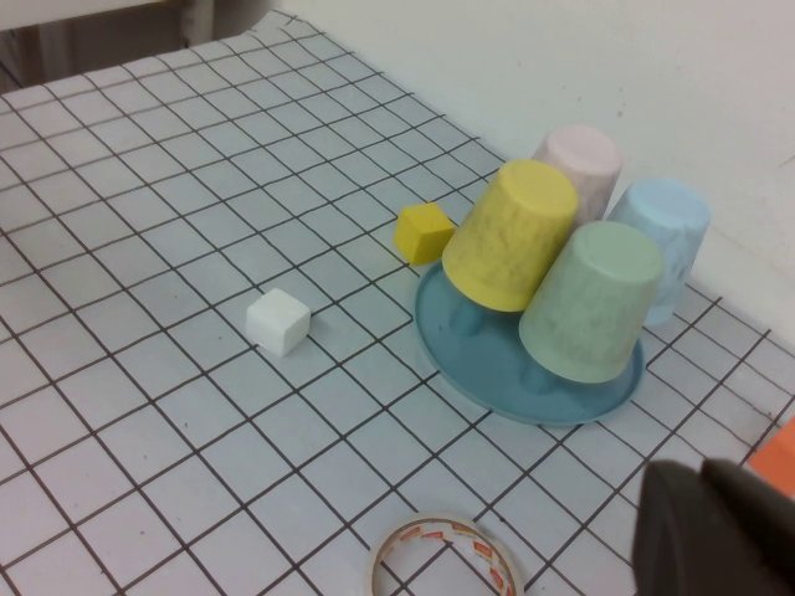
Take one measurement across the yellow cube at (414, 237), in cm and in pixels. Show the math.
Actual size ~ 4.7 cm
Edge pixels: (398, 249), (445, 216)
Size in pixels = sqrt((445 - 398)**2 + (249 - 216)**2) = 57 px
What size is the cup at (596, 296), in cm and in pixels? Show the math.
Actual size ~ 10.3 cm
Edge pixels: (557, 374), (631, 228)
Size in pixels = sqrt((631 - 557)**2 + (374 - 228)**2) = 164 px
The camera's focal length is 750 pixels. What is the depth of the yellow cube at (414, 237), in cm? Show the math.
Distance = focal length * actual size / size in pixels = 750 * 4.7 / 57 = 61.8 cm
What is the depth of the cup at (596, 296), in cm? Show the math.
Distance = focal length * actual size / size in pixels = 750 * 10.3 / 164 = 47.1 cm
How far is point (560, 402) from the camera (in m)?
0.540
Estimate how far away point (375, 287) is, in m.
0.591
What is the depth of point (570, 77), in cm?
68.3
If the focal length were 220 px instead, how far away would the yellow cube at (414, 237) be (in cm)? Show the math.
Distance = focal length * actual size / size in pixels = 220 * 4.7 / 57 = 18.1 cm
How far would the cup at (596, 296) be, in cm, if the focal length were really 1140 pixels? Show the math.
Distance = focal length * actual size / size in pixels = 1140 * 10.3 / 164 = 71.6 cm
